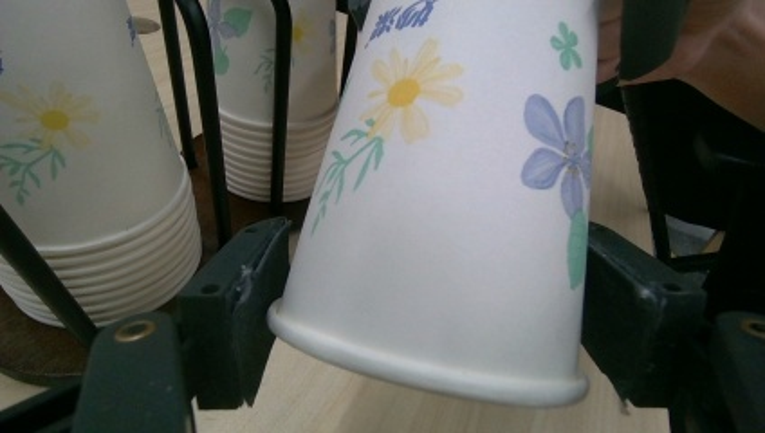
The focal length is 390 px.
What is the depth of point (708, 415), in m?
0.06
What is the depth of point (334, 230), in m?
0.06
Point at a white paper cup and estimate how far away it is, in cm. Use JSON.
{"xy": [432, 302], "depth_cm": 5.4}
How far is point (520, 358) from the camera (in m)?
0.05
